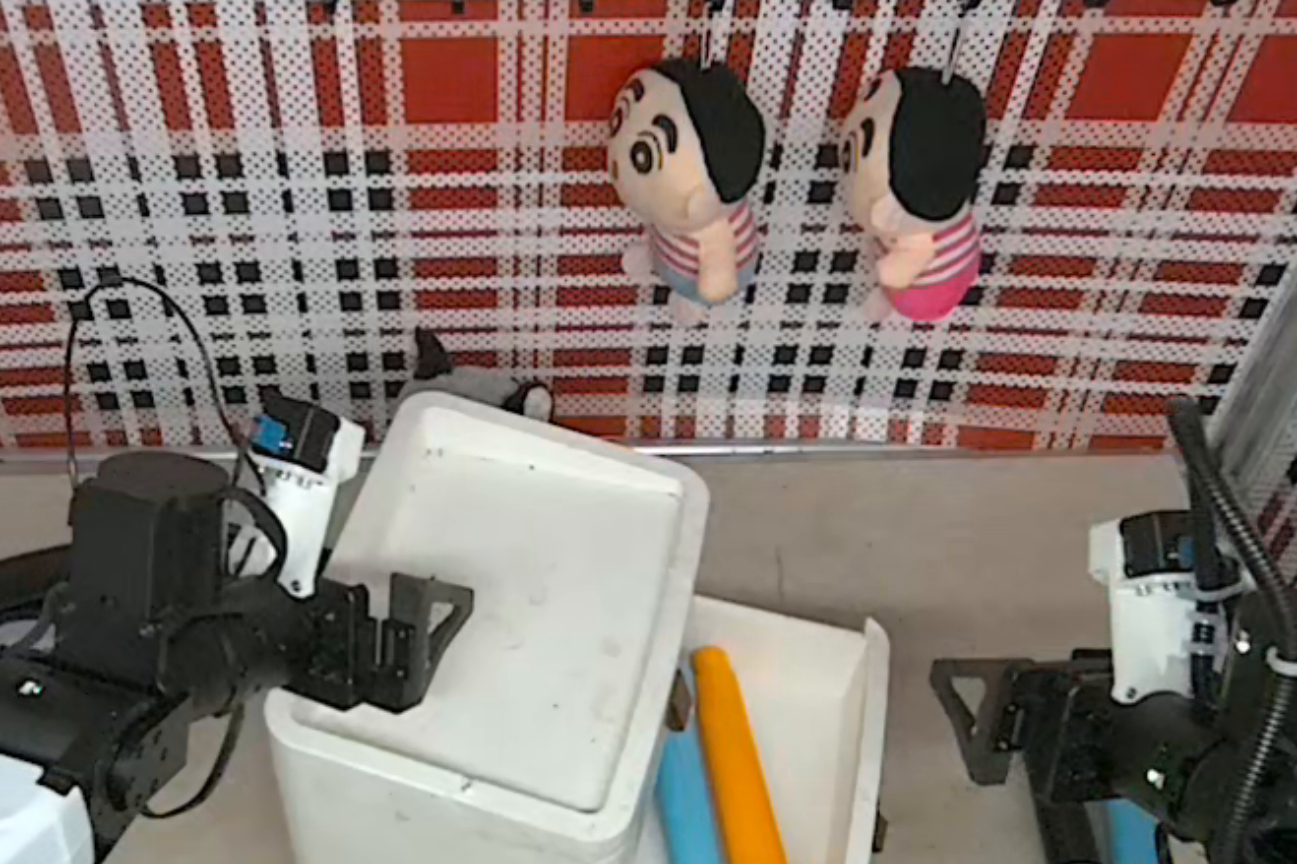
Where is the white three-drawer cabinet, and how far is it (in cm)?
(471, 847), 73.2 cm
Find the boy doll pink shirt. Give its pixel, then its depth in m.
(916, 144), 0.948 m
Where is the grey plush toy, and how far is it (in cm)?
(435, 370), 100.0 cm
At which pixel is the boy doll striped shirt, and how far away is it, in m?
(687, 138), 0.927 m
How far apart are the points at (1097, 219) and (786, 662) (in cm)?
45.8
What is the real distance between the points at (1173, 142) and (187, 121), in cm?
71.8
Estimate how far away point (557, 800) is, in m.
0.738
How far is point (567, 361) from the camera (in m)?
1.240
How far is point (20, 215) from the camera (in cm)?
109.8
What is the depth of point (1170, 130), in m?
1.046
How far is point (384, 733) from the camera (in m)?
0.772
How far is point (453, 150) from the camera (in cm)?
106.0
